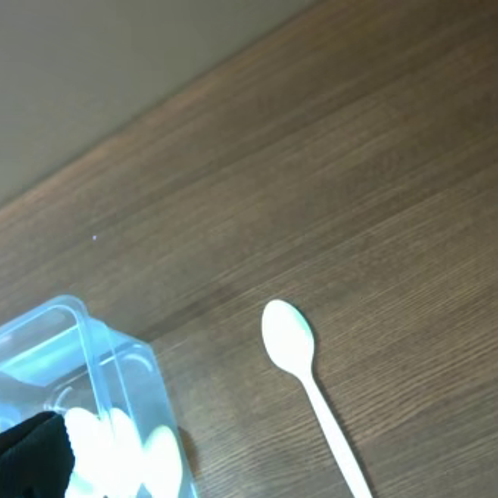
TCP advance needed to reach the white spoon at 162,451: 19 cm.
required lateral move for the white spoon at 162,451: Left.
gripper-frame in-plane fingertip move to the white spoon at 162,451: 11 cm to the left, 21 cm down.
